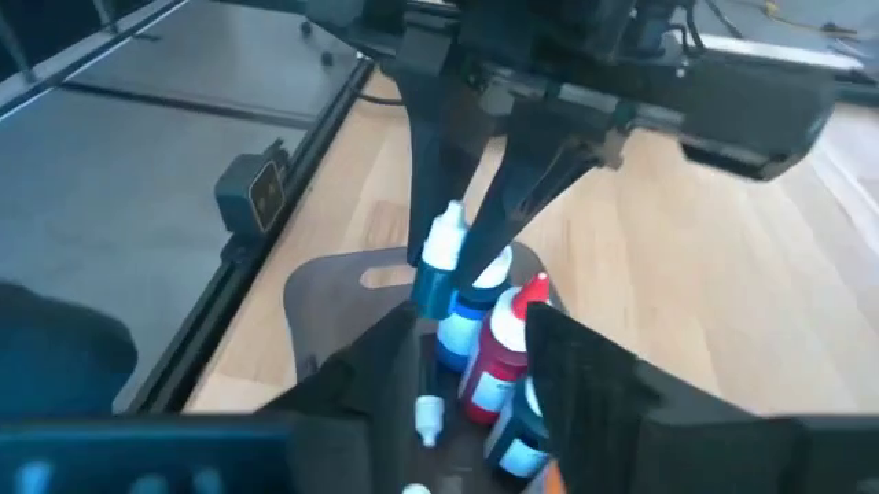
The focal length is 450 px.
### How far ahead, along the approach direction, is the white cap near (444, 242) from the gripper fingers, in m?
0.068 m

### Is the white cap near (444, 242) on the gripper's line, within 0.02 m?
Yes

